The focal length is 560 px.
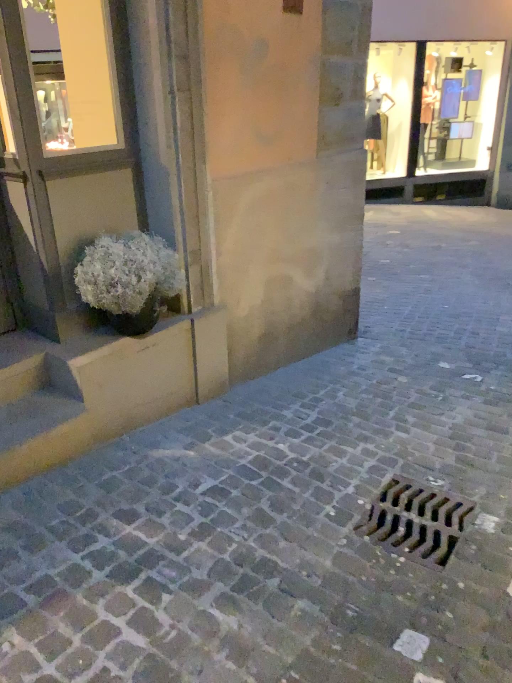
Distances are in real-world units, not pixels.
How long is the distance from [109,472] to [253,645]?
1.00 meters

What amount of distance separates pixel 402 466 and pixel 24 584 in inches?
65.4

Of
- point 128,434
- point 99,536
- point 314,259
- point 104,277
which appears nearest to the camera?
point 99,536

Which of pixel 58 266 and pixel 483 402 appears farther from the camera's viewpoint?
pixel 483 402

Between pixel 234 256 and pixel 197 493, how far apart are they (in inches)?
51.2

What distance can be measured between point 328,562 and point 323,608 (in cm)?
20

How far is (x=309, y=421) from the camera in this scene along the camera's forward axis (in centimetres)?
297

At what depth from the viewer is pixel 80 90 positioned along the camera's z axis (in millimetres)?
2822

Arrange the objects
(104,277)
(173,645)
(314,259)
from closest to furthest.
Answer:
(173,645) < (104,277) < (314,259)

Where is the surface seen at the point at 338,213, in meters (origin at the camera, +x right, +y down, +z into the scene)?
(0.55, -0.80, 3.74)

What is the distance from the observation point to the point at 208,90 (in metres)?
2.61

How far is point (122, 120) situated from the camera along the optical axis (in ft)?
8.66

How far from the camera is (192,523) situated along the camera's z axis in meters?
2.12

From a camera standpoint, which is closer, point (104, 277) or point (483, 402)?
point (104, 277)

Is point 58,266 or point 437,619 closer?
point 437,619

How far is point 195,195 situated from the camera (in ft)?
8.83

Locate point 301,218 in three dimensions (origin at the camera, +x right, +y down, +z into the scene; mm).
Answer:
(282, -699, 3424)

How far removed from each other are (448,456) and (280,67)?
214cm

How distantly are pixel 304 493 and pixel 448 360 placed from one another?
202 centimetres

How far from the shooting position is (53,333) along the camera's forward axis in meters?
2.64

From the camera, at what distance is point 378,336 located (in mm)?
4391

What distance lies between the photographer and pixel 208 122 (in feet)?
8.73

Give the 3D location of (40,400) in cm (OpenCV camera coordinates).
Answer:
(-93, 29, 244)
